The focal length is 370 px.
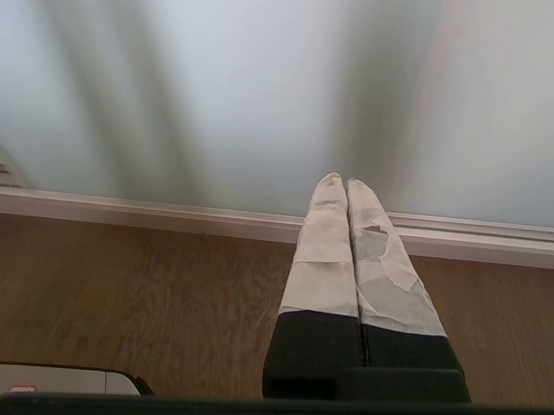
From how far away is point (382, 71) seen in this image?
1.790ft

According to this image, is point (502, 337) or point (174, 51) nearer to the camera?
point (174, 51)

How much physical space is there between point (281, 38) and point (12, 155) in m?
0.62

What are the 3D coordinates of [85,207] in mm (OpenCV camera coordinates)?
(-435, 0, 884)

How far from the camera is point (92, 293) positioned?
806mm

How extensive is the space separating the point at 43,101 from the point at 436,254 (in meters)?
0.84

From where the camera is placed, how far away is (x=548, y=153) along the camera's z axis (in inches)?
23.53

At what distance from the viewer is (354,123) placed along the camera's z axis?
632mm

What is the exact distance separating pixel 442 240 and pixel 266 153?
1.418 feet

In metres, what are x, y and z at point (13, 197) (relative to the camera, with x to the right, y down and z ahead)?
(-0.595, -0.023, 0.887)

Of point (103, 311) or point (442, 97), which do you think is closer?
point (442, 97)

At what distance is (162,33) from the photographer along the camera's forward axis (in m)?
0.54

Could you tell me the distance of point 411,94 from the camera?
567mm

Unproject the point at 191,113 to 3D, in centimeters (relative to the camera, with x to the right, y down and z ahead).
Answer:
(-14.2, -15.9, 64.0)

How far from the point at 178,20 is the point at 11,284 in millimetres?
664

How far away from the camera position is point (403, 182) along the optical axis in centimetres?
72.8

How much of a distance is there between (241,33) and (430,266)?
0.63 m

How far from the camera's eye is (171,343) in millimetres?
741

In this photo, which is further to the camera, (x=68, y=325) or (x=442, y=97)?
(x=68, y=325)

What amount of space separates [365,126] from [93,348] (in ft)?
2.16

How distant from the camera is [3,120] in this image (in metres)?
0.71
